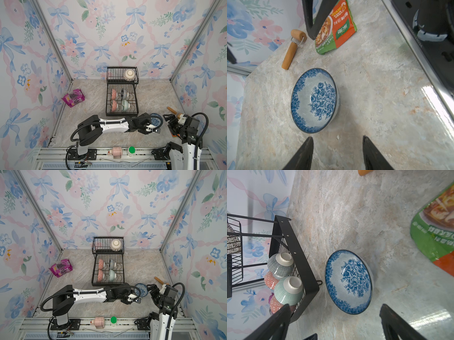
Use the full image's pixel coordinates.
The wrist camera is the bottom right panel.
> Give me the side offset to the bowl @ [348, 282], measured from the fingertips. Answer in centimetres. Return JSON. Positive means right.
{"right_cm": 2.9}
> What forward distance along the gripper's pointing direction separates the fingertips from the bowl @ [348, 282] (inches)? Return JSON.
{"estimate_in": 4.9}
